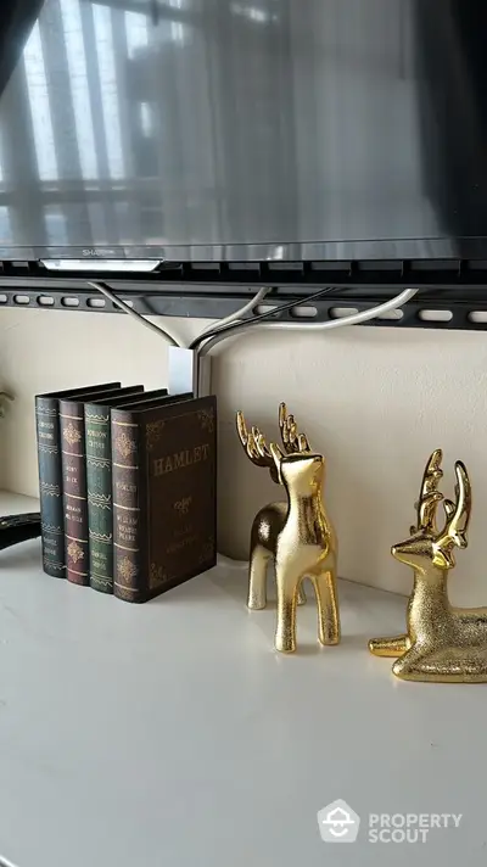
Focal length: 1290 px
The depth of the gold deer figurine at pixel (294, 533) is 102.7 cm.
The estimated distance from the gold deer figurine at pixel (294, 533) to the book stack at pixel (128, 487) is 16.1 cm.
The dark green book at pixel (104, 482) is at a depth of 113.3 cm.
In camera coordinates, the book stack has a depth of 110.4 cm.
The distance between the lens and the surface at (247, 642) is 105.7 cm.
Out of the surface at (108, 171) and the surface at (106, 373), the one further from the camera is the surface at (106, 373).
Measured point to point, the surface at (108, 171) and the dark green book at pixel (104, 482) are 27.3 cm apart.
In this image, the depth of the surface at (347, 403) is roughly 115.7 cm.
